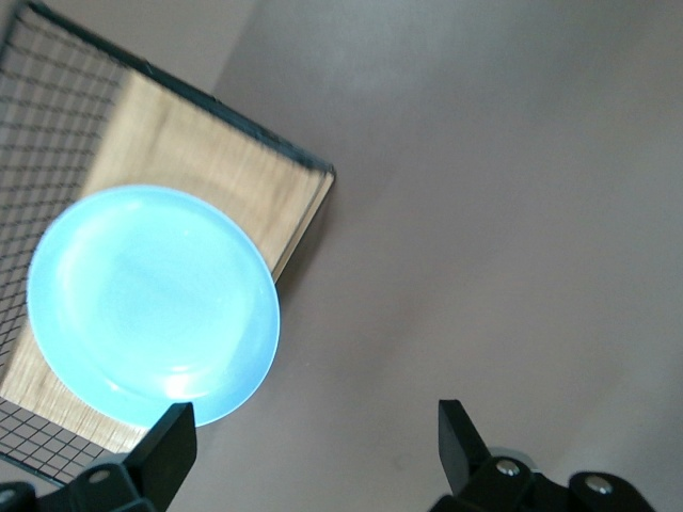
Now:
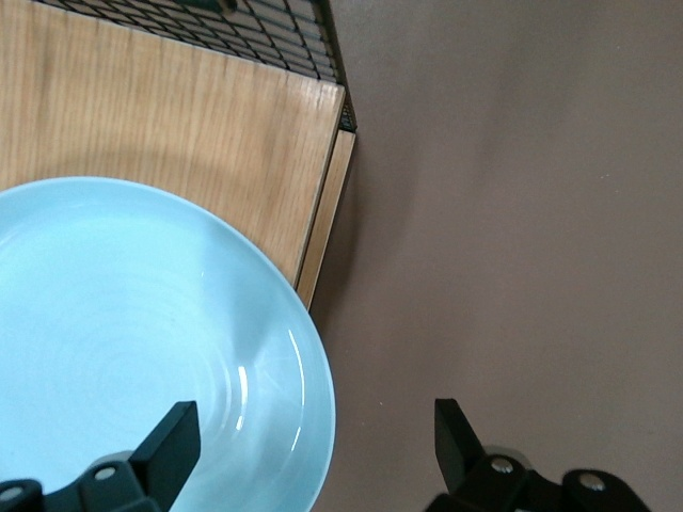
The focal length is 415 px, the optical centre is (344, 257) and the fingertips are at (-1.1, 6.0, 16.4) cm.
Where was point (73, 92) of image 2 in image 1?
[174, 137]
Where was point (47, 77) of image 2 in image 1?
[161, 125]
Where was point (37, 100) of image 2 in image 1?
[152, 136]
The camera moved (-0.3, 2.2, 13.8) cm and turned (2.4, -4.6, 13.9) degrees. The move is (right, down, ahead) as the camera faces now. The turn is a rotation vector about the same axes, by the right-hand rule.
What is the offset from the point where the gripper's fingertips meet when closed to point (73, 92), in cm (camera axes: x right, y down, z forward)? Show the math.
Match in image 1: (174, 137)
Lens distortion: small
Corrected for the turn = (174, 137) rotated by (-2.4, 4.6, -13.9) degrees = (192, 197)
Parallax in x = 192 - 73 = 119 px
Pixels from centre = 192 - 344 = -152 px
Depth = (focal length × move right - pixels from centre × move ahead) / parallax = (415 × (-0.3) - (-152) × 13.8) / 119 = (-124.5 - (-2097.6)) / 119 = 1973.1 / 119 = 16.6 cm
Right of the camera ≈ -11.0 cm
Down from the camera ≈ -6.7 cm
Offset = (right, down, depth) - fingertips = (-11.0, -6.7, 16.6) - (-1.1, 6.0, 16.4) = (-9.9, -12.7, 0.2) cm
If I closed now, would that point be between the fingertips? no
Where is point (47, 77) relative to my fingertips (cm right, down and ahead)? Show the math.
Match in image 1: (161, 125)
Lens distortion: small
Corrected for the turn = (161, 125) rotated by (-2.4, 4.6, -13.9) degrees = (178, 189)
Parallax in x = 178 - 47 = 131 px
Pixels from centre = 178 - 344 = -166 px
Depth = (focal length × move right - pixels from centre × move ahead) / parallax = (415 × (-0.3) - (-166) × 13.8) / 131 = (-124.5 - (-2290.8)) / 131 = 2166.3 / 131 = 16.5 cm
Right of the camera ≈ -11.9 cm
Down from the camera ≈ -7.3 cm
Offset = (right, down, depth) - fingertips = (-11.9, -7.3, 16.5) - (-1.1, 6.0, 16.4) = (-10.8, -13.3, 0.1) cm
If I closed now, would that point be between the fingertips? no
